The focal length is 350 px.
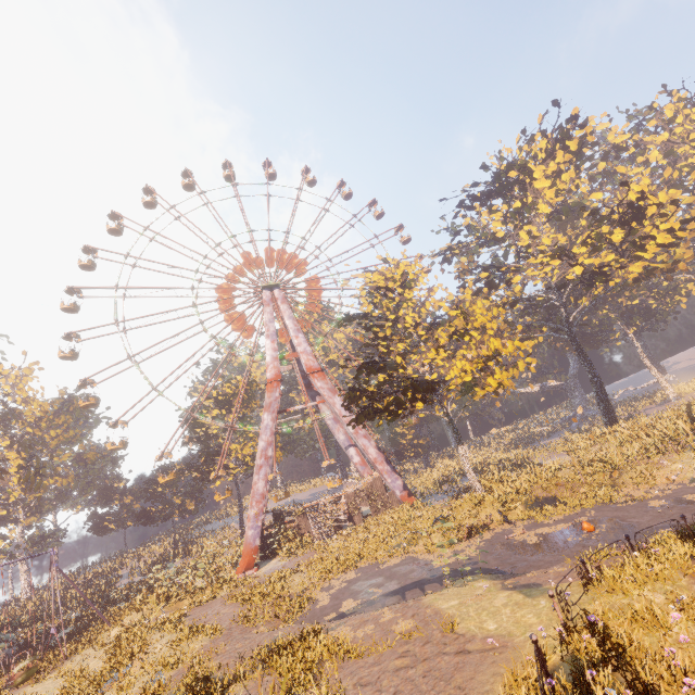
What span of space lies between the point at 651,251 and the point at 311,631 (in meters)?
35.9

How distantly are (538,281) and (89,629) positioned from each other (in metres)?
46.1

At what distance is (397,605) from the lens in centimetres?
1332

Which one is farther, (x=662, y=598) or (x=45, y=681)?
(x=45, y=681)

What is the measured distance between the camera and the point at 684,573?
329 inches

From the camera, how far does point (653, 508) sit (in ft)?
53.2

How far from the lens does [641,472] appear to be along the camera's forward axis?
20.4 m

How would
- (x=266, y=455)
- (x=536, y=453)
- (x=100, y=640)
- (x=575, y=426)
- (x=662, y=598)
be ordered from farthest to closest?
1. (x=575, y=426)
2. (x=536, y=453)
3. (x=266, y=455)
4. (x=100, y=640)
5. (x=662, y=598)

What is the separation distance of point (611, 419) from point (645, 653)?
100 ft

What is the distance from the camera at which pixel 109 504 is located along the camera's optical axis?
51.8 meters

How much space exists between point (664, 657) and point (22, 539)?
220 feet

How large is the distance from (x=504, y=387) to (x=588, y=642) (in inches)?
660

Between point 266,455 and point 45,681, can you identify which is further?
point 266,455

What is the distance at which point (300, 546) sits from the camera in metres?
28.7

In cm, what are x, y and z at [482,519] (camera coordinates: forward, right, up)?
(2148, 836, -1064)

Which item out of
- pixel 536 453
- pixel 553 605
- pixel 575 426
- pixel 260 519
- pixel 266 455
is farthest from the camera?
pixel 575 426

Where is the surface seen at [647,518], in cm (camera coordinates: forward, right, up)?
(1530, 1322, -753)

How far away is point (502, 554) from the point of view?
53.9ft

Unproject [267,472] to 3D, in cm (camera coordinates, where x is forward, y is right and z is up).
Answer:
(3116, -716, -1125)

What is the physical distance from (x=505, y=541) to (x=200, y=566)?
20091mm

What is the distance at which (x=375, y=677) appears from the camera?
923 cm

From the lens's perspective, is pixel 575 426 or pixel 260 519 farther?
pixel 575 426

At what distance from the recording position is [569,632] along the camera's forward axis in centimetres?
793
